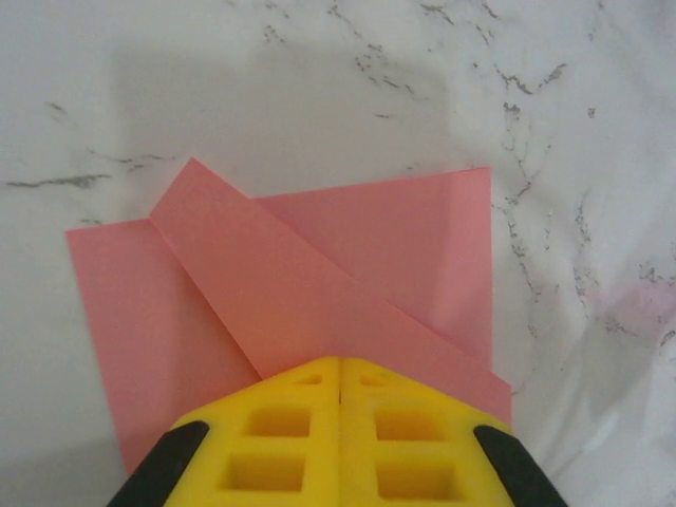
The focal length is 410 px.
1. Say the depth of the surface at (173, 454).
5.6 cm, roughly.
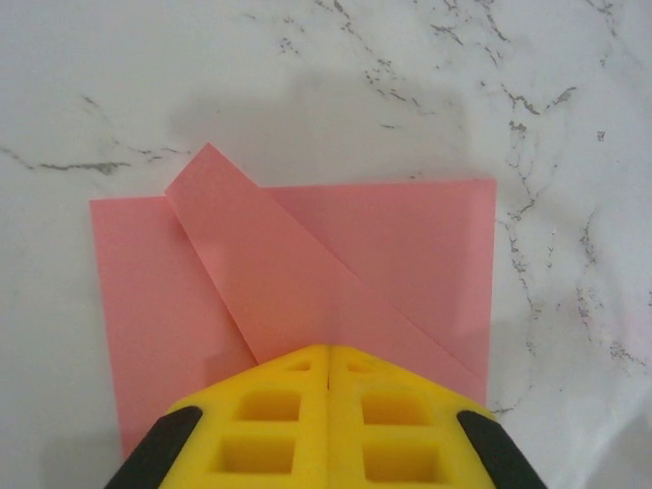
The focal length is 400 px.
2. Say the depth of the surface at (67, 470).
7.2 cm, roughly.
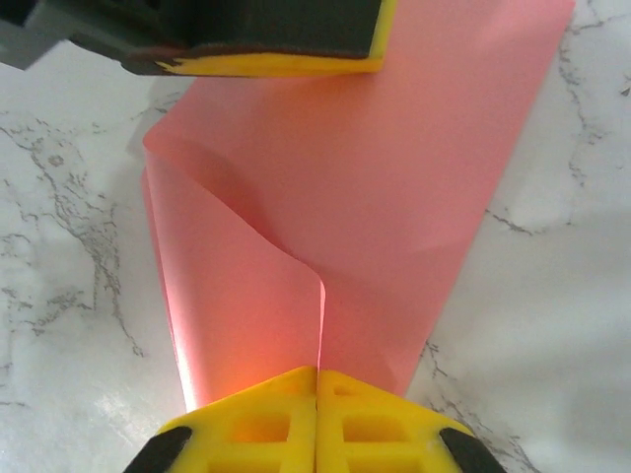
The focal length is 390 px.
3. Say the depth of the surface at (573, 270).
9.6 cm, roughly.
